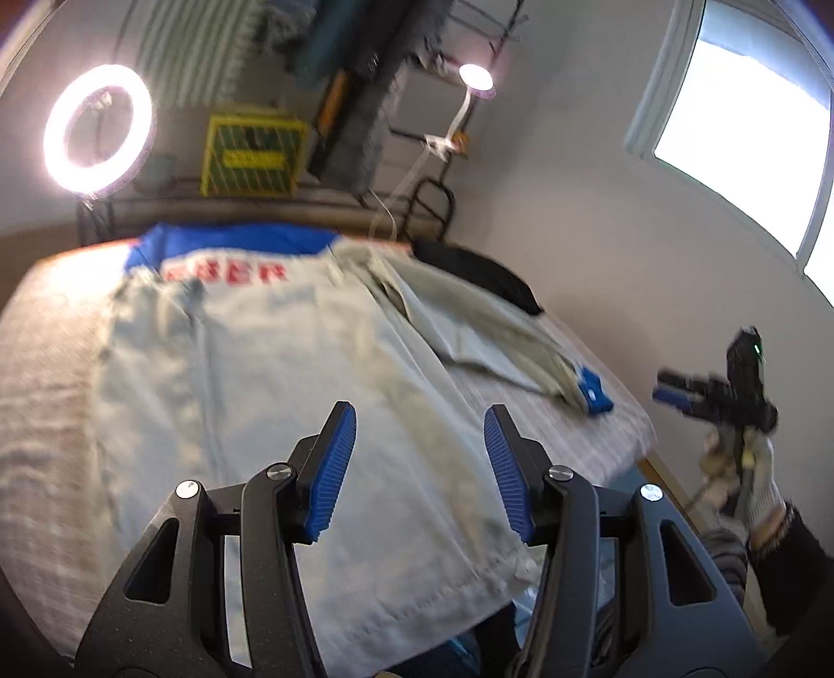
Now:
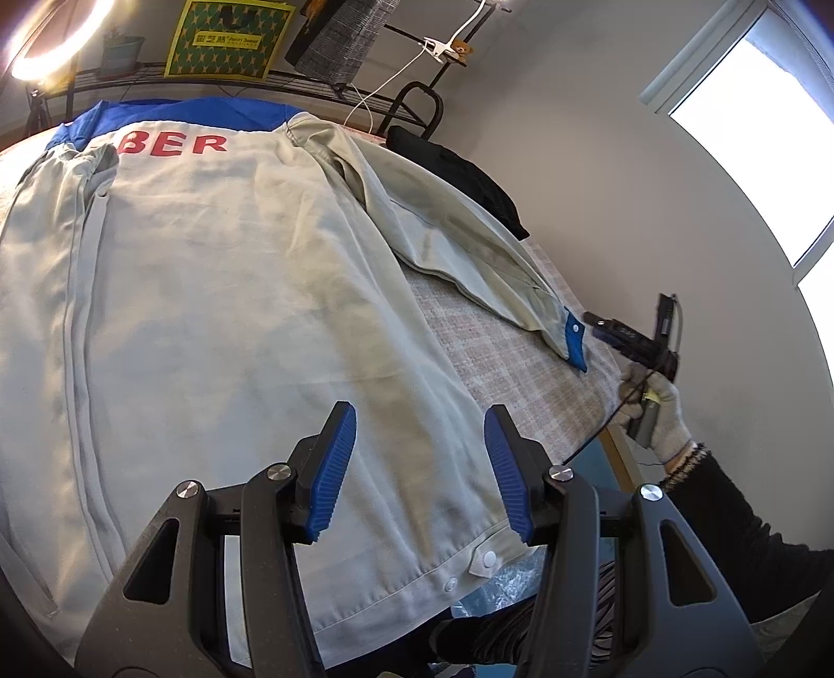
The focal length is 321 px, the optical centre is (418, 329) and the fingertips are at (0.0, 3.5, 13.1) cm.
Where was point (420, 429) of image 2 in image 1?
[467, 475]
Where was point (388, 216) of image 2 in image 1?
[425, 322]
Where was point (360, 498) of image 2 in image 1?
[428, 522]
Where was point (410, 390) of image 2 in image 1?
[458, 449]
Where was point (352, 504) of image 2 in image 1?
[422, 526]
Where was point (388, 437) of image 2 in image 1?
[446, 483]
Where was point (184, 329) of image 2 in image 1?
[290, 420]
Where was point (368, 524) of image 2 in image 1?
[435, 540]
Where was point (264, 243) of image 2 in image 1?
[336, 355]
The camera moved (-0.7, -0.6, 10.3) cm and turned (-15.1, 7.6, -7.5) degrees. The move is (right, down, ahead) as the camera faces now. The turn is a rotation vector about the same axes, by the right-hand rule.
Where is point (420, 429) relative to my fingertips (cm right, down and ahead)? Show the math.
In image 1: (467, 475)
Lens distortion: too large to triangulate
Depth by eye ~ 22.1 cm
Right of the camera ~ 0.2 cm
Down from the camera ~ 7.1 cm
Offset = (right, down, depth) - fingertips = (0.2, 7.1, 22.1) - (0.0, 3.5, 13.1) = (0.2, 3.6, 9.0) cm
Would closing now pinch that exact spot? no
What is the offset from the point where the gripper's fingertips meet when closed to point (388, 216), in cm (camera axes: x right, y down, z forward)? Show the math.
In image 1: (425, 322)
Lens distortion: too large to triangulate
Depth by eye ~ 33.4 cm
Right of the camera ~ -3.3 cm
Down from the camera ~ -12.4 cm
Offset = (right, down, depth) - fingertips = (-3.3, -12.4, 33.4) - (0.0, 3.5, 13.1) = (-3.3, -15.9, 20.3) cm
Would closing now pinch that exact spot? no
